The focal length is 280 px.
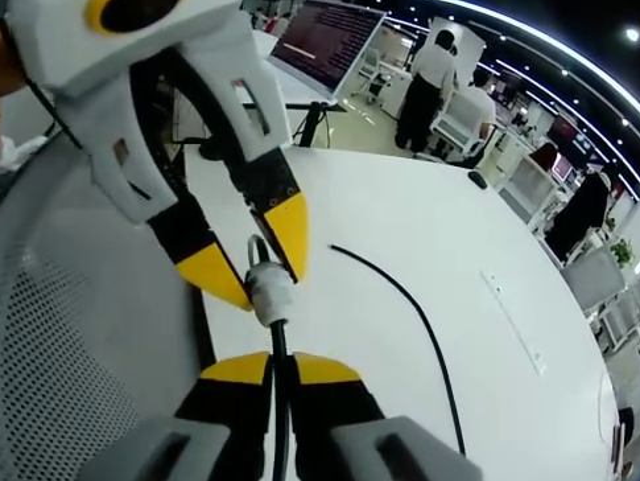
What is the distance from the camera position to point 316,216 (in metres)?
0.501

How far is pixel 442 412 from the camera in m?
0.308

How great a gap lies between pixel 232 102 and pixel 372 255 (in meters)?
0.415

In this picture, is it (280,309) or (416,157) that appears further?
(416,157)

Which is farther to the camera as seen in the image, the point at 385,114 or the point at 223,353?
the point at 385,114

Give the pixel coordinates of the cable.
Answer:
(281, 419)

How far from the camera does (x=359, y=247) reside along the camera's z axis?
1.579 ft

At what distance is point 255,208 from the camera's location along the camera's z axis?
0.116 meters

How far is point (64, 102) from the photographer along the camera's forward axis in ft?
0.168

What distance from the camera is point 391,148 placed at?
10.540 feet

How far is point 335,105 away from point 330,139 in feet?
7.787

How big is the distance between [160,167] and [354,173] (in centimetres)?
61.2

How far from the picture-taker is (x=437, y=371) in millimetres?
354

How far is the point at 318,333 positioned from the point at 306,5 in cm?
82.8

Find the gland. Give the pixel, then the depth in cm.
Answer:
[265, 288], 12.1 cm

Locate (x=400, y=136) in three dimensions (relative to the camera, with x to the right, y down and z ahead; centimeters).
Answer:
(108.0, -133.4, 336.6)

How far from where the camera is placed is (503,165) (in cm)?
444.2

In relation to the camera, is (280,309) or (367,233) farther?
(367,233)

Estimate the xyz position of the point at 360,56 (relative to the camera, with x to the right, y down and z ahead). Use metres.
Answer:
(0.097, -0.380, 0.485)
